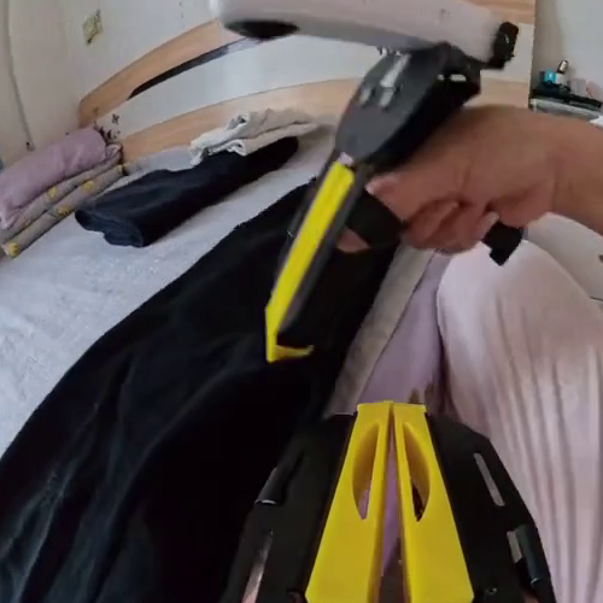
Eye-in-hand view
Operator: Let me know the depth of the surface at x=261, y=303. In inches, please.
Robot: I'd say 15.1 inches.
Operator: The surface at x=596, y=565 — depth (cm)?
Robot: Its depth is about 13.8 centimetres.
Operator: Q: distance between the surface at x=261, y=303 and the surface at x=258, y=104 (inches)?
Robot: It comes to 48.2 inches.
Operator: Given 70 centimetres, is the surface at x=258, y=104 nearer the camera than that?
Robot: No
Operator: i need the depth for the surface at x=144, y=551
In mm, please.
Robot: Close to 193 millimetres.
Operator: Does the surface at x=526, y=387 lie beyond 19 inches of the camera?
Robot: No
